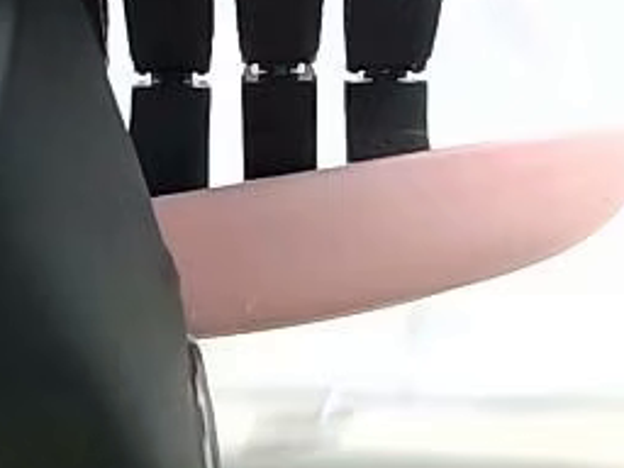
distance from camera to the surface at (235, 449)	18.2 inches
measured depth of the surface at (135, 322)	2.7 inches
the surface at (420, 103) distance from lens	5.1 inches
